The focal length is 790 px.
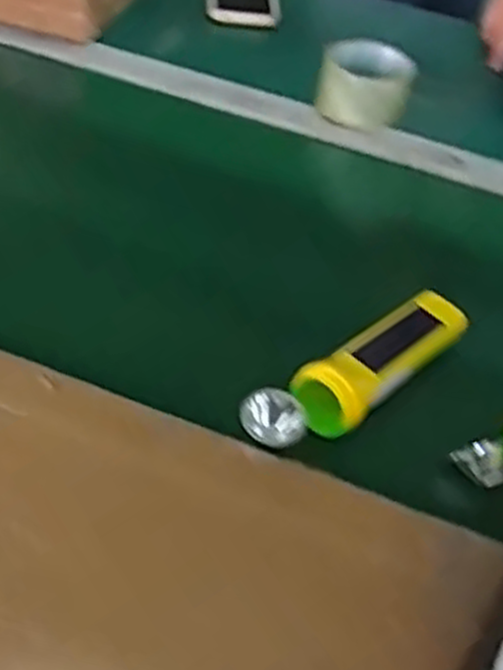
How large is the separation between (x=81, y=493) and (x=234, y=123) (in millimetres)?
537

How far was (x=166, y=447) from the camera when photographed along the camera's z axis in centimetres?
55.9

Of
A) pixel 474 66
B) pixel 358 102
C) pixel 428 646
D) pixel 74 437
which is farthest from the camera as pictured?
pixel 474 66

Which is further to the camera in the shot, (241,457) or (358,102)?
(358,102)

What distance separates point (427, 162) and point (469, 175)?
0.04 metres

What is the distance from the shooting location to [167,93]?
877 millimetres

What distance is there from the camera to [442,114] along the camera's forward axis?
3.307 feet

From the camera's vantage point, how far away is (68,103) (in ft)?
2.89

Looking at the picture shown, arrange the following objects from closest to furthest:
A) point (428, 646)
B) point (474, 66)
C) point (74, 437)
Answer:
point (428, 646), point (74, 437), point (474, 66)

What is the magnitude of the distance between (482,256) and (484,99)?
192 mm

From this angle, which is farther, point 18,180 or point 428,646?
point 18,180

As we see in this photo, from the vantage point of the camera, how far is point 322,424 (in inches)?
22.56

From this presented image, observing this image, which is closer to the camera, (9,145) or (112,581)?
(112,581)

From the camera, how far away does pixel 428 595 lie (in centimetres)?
51.2

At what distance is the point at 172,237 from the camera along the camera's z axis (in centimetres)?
99.0

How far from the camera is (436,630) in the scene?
0.50 m

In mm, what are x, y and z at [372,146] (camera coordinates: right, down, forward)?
(123, -193, 857)

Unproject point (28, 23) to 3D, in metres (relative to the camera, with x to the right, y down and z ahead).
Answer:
(-0.245, -0.340, 0.881)

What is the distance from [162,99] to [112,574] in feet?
1.84

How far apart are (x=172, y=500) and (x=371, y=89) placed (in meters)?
0.50

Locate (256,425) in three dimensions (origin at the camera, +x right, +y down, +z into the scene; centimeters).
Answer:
(0.4, 6.5, 57.1)

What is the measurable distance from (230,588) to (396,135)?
51.7 centimetres

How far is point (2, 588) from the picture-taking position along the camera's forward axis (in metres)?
0.51
